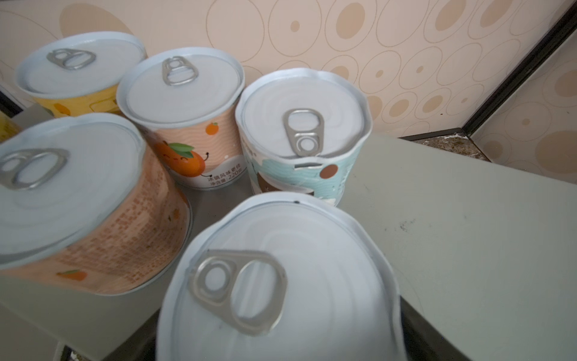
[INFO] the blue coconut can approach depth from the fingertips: 2 in
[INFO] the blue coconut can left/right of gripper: right
